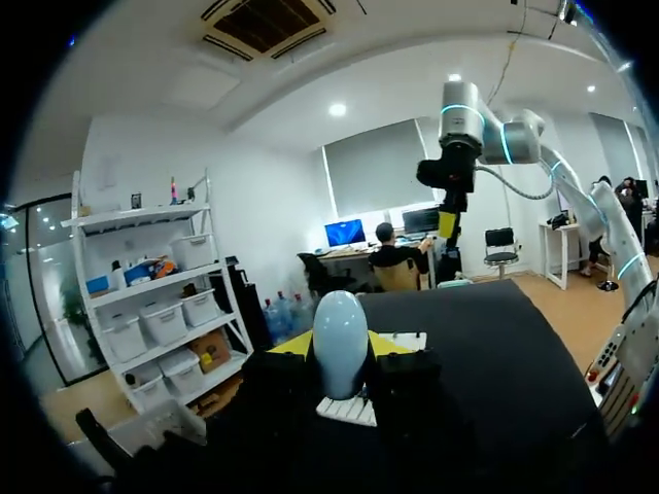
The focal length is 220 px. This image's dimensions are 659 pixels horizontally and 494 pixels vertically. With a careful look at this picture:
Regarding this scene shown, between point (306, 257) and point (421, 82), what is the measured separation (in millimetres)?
2426

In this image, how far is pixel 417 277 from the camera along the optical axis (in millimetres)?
1902

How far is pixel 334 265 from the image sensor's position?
3310 mm

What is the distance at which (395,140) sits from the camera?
9.260ft

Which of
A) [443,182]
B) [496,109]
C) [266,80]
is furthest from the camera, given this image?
[496,109]

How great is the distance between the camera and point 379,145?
2943mm

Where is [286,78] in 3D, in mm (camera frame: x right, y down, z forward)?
(-492, -1603, 1496)

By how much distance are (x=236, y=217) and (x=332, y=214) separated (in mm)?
1664

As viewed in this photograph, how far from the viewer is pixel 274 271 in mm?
2564

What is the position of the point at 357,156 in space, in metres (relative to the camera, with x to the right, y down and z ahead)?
(0.278, -1.462, 3.129)

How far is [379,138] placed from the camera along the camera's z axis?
9.577ft

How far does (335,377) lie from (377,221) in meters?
3.175

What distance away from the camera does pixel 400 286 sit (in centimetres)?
187.1

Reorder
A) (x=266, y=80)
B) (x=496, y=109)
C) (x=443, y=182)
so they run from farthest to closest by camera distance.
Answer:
(x=496, y=109) > (x=266, y=80) > (x=443, y=182)

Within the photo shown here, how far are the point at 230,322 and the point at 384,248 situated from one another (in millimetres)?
1533

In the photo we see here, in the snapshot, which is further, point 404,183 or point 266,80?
point 404,183

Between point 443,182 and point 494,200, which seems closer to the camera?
point 443,182

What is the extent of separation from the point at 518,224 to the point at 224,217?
142.95 inches

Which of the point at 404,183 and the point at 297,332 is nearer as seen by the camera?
the point at 297,332

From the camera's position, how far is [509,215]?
2.239 meters

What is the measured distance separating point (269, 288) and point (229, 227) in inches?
33.66

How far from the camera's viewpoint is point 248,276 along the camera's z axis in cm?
223.9

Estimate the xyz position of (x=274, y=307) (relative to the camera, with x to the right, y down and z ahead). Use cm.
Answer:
(-71.5, 61.1, 224.6)
